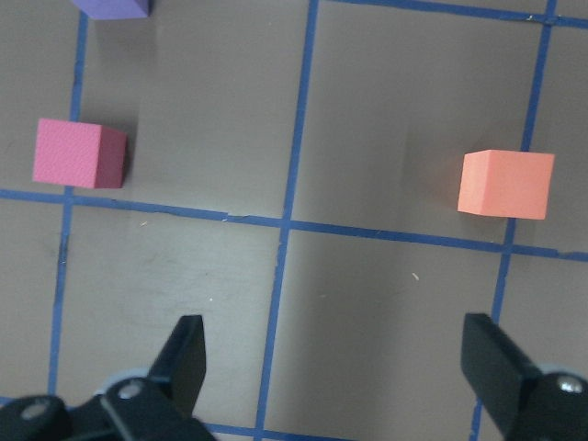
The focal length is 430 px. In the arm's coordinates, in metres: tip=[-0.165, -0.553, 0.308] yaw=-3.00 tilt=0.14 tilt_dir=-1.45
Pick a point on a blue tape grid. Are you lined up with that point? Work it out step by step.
Blue tape grid: pixel (548, 18)
Spot straight below the gripper: (318, 235)
Offset right in the picture ~ 0.240 m
Offset up in the picture ~ 0.220 m
Picture right, in the arm's axes = (cos(yaw), sin(yaw)) = (cos(-3.00), sin(-3.00)) = (-0.990, -0.141)
Picture up, in the arm's axes = (-sin(yaw), cos(yaw)) = (0.141, -0.990)
Move = offset right * picture right + offset up * picture up = 0.240 * (-0.990, -0.141) + 0.220 * (0.141, -0.990) = (-0.207, -0.252) m
Target = tip + move = (-0.165, -0.553) + (-0.207, -0.252) = (-0.372, -0.805) m
Length of the move = sqrt((-0.207)**2 + (-0.252)**2) = 0.326 m
Lined up (within 0.02 m)? 0.326 >= 0.02, so no
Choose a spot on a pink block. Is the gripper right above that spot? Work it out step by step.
Pink block: pixel (76, 153)
Spot straight below the gripper: (318, 235)
Offset right in the picture ~ -0.227 m
Offset up in the picture ~ 0.087 m
Picture right, in the arm's axes = (cos(yaw), sin(yaw)) = (cos(-3.00), sin(-3.00)) = (-0.990, -0.141)
Picture up, in the arm's axes = (-sin(yaw), cos(yaw)) = (0.141, -0.990)
Move = offset right * picture right + offset up * picture up = -0.227 * (-0.990, -0.141) + 0.087 * (0.141, -0.990) = (0.237, -0.054) m
Target = tip + move = (-0.165, -0.553) + (0.237, -0.054) = (0.072, -0.607) m
Length of the move = sqrt(0.237**2 + (-0.054)**2) = 0.243 m
Lined up (within 0.02 m)? 0.243 >= 0.02, so no
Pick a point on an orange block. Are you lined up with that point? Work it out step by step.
Orange block: pixel (505, 183)
Spot straight below the gripper: (318, 235)
Offset right in the picture ~ 0.173 m
Offset up in the picture ~ 0.052 m
Picture right, in the arm's axes = (cos(yaw), sin(yaw)) = (cos(-3.00), sin(-3.00)) = (-0.990, -0.141)
Picture up, in the arm's axes = (-sin(yaw), cos(yaw)) = (0.141, -0.990)
Move = offset right * picture right + offset up * picture up = 0.173 * (-0.990, -0.141) + 0.052 * (0.141, -0.990) = (-0.164, -0.076) m
Target = tip + move = (-0.165, -0.553) + (-0.164, -0.076) = (-0.329, -0.629) m
Length of the move = sqrt((-0.164)**2 + (-0.076)**2) = 0.181 m
Lined up (within 0.02 m)? 0.181 >= 0.02, so no
